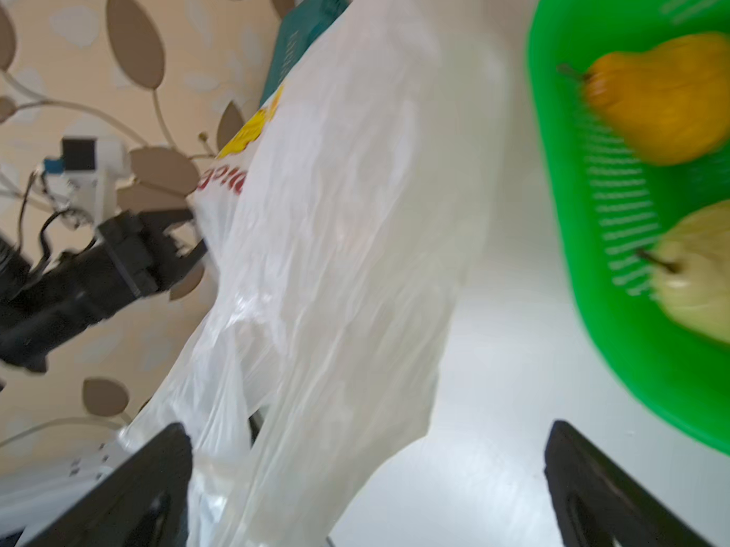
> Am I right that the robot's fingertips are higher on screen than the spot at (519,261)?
no
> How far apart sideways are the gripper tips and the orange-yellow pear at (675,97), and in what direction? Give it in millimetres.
173 to the right
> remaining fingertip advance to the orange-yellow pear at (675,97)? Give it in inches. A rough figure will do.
6
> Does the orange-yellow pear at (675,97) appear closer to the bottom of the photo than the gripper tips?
no
